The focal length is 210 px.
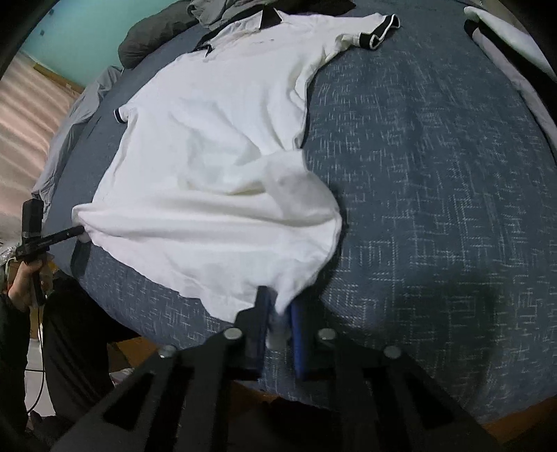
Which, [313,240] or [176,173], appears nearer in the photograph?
[313,240]

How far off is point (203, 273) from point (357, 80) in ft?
0.820

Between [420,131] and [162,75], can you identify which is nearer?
[420,131]

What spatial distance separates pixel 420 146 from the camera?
0.433ft

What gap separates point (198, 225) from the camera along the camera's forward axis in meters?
0.169

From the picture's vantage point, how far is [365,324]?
0.120 m

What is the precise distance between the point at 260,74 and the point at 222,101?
0.220 ft

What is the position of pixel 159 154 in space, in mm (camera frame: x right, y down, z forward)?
(-172, -121, 257)

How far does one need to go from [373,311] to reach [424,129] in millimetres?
152

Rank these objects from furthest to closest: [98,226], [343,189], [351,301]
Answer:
[98,226], [343,189], [351,301]

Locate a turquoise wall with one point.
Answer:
[80,31]

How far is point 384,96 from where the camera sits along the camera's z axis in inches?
6.24

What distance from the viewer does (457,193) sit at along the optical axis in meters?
0.112

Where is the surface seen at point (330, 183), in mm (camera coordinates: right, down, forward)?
(39, -42, 157)

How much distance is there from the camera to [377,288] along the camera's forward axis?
123mm

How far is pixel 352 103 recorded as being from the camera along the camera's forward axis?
0.170 m

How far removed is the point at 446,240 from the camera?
110mm

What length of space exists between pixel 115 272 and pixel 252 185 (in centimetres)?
25.3
